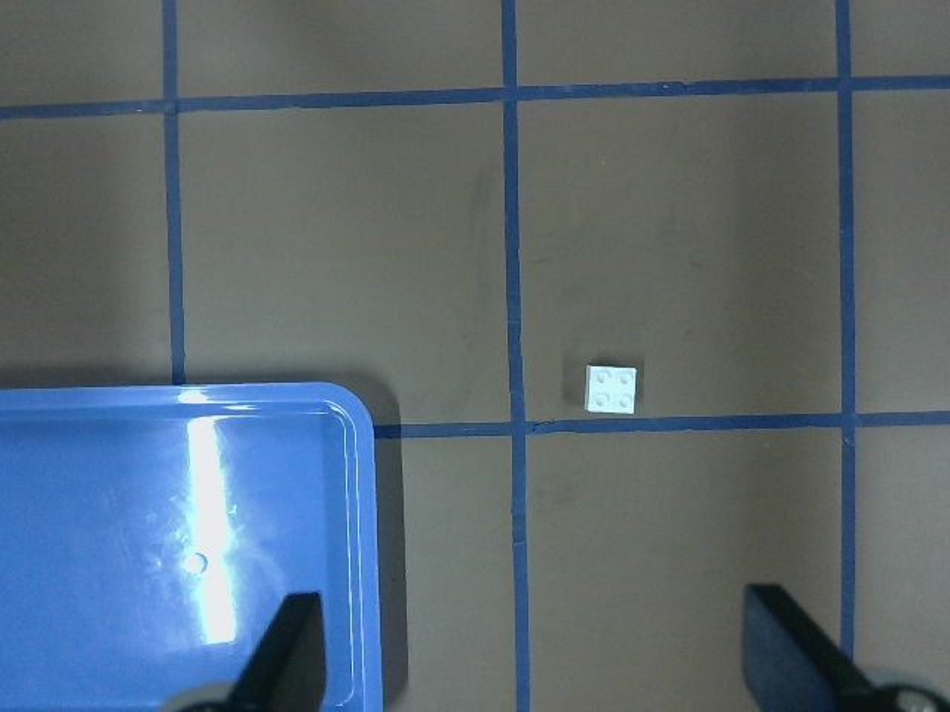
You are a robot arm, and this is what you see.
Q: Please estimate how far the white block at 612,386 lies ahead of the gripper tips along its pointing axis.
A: Approx. 0.319 m
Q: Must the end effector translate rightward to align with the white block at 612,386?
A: Yes
